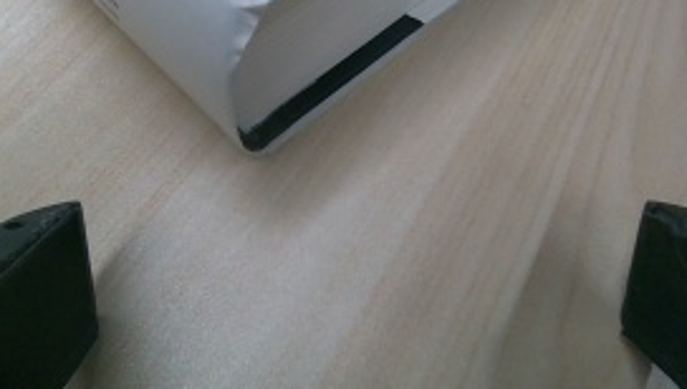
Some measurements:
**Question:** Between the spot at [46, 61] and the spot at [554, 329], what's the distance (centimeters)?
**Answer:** 11.8 cm.

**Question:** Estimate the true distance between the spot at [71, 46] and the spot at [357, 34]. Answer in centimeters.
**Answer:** 6.6 cm.

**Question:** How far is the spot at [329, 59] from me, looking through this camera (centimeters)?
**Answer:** 10.7 cm.

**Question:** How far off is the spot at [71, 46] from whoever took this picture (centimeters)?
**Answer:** 12.0 cm.

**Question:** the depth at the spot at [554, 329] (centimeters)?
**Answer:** 10.0 cm.

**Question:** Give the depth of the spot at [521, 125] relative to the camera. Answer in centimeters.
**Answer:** 11.9 cm.

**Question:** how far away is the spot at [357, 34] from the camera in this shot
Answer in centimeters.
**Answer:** 10.7 cm.

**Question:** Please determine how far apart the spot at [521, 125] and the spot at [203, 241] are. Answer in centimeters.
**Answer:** 7.0 cm.

